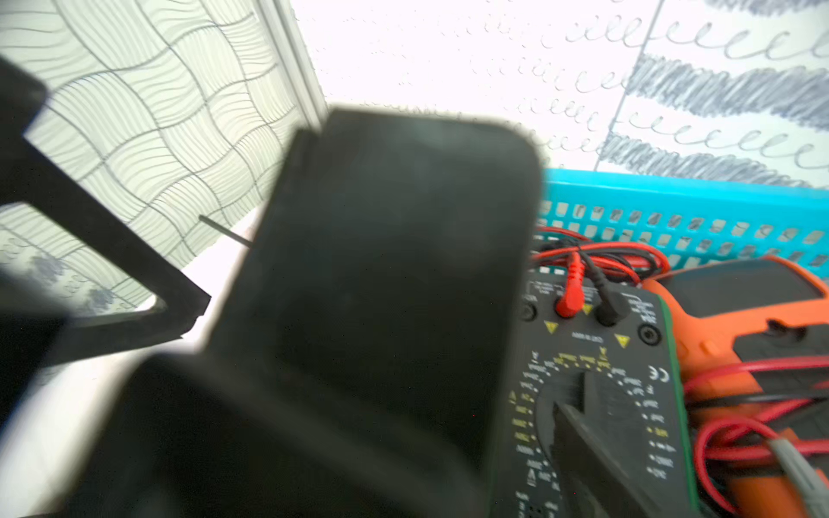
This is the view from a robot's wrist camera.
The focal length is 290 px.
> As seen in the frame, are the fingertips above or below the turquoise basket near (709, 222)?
Below.
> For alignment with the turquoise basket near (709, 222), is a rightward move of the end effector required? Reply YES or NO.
YES.
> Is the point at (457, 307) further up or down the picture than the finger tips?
Up.
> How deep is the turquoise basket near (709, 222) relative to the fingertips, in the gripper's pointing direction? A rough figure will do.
10cm.
